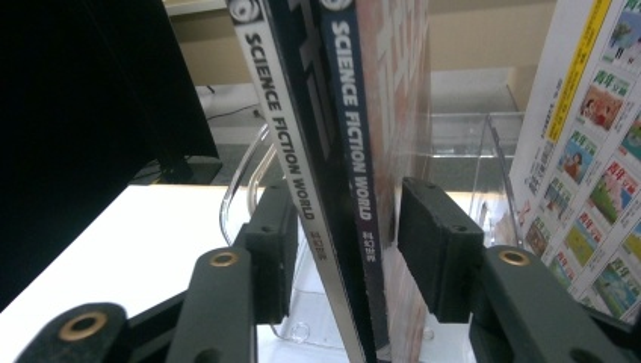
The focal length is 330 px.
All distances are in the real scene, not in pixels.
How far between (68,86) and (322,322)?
1.335 m

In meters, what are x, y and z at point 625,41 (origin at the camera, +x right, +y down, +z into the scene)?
(0.147, -0.068, 0.158)

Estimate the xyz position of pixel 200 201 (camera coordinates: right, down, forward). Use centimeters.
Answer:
(-15.7, 2.6, 43.0)

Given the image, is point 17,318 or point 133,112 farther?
point 133,112

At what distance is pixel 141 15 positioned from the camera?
3.655 ft

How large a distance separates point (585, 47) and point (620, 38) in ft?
0.063

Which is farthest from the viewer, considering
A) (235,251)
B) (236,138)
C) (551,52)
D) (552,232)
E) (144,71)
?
(236,138)

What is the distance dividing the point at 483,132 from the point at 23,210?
1359mm

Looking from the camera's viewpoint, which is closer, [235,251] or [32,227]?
[235,251]

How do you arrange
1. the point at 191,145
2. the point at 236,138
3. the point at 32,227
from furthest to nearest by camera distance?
the point at 236,138 → the point at 191,145 → the point at 32,227

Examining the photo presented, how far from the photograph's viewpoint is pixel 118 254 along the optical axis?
1.237 feet

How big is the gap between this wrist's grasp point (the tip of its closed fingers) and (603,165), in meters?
0.159

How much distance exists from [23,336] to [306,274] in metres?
0.275

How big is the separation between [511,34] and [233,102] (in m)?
1.675

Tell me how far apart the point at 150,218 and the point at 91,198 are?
109.5cm

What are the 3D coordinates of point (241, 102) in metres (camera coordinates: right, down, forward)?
(-0.540, -0.547, 2.245)

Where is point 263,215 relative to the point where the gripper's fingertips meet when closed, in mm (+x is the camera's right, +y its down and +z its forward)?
(-23, 2, -32)

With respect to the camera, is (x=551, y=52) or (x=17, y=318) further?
(x=17, y=318)

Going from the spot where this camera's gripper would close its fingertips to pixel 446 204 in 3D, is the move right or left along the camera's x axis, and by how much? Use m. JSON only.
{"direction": "right", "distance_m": 0.023}

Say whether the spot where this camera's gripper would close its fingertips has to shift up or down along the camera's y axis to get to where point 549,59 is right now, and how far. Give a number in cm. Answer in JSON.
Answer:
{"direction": "up", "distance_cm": 8.3}

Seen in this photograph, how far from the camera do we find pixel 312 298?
0.291 metres

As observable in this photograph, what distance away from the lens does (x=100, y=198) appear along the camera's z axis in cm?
131.7

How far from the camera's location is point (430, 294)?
0.080 m

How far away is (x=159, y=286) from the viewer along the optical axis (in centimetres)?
33.2

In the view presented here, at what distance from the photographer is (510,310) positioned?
56mm

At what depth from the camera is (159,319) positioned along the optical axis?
0.062 m

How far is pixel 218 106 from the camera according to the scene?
2.243 meters
